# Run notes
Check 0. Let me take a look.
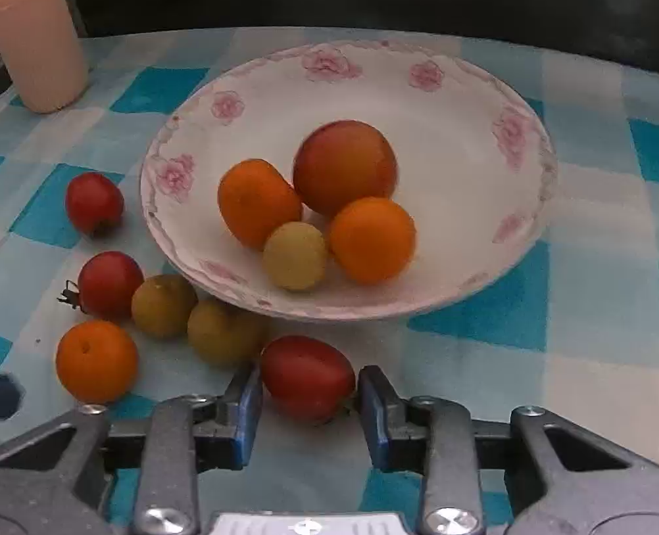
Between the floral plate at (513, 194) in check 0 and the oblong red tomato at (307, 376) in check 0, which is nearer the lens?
The oblong red tomato
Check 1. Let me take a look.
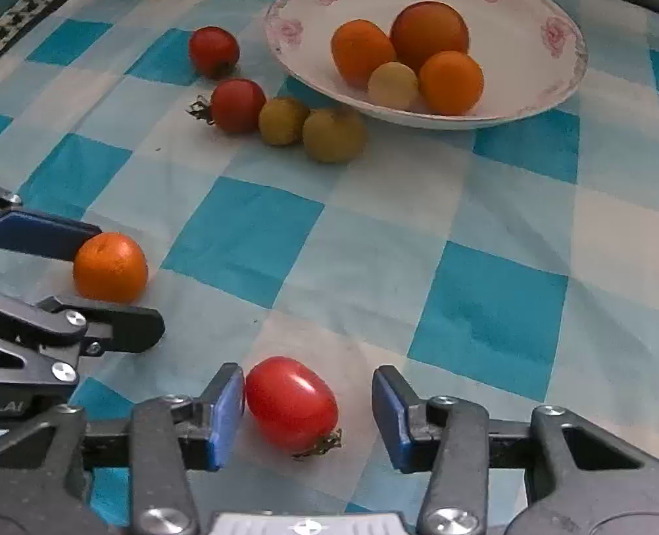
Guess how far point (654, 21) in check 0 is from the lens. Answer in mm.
Approx. 240 mm
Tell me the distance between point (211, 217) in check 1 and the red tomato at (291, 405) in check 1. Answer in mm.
Approx. 116 mm
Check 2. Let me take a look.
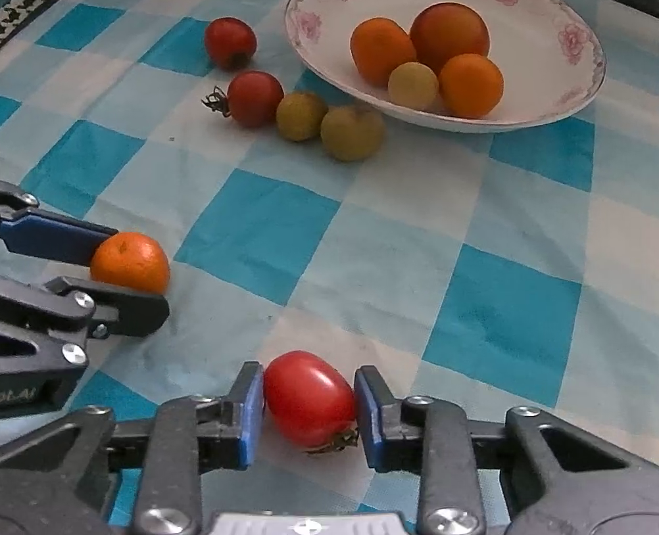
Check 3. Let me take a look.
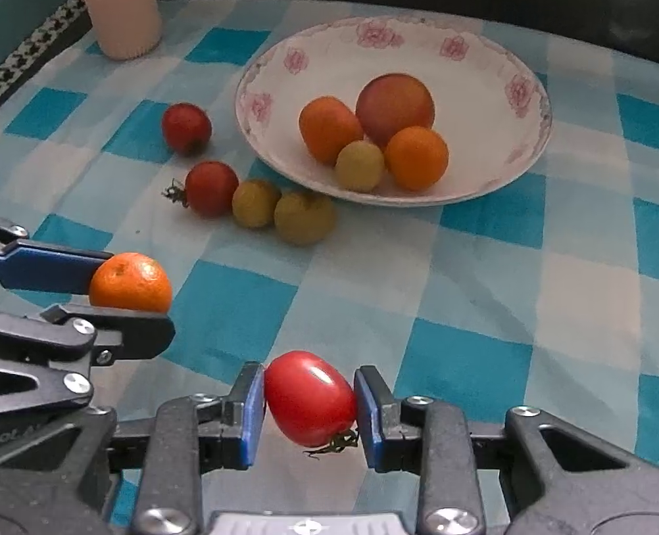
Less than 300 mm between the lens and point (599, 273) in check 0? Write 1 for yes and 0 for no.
1
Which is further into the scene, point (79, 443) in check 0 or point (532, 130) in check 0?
Point (532, 130) in check 0
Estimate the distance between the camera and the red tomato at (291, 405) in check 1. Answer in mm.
Approx. 131 mm
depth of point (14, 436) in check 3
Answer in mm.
Approx. 86 mm
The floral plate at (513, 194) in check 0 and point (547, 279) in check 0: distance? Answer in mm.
Approx. 39 mm
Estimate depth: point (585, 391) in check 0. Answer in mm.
Approx. 162 mm
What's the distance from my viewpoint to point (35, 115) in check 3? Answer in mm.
Approx. 327 mm
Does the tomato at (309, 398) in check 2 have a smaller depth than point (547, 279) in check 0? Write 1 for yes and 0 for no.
1
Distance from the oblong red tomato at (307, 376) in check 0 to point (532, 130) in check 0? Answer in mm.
Approx. 153 mm
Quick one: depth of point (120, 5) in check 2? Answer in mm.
Approx. 323 mm
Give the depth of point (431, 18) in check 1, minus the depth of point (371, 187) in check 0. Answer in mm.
39 mm
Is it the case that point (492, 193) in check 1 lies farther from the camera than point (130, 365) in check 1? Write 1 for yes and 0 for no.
1
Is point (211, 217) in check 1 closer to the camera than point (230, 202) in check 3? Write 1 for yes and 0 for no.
1
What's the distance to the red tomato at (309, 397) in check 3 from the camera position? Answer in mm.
Approx. 131 mm
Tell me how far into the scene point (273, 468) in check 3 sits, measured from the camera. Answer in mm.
Approx. 183 mm
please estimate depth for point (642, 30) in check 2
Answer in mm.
Approx. 293 mm
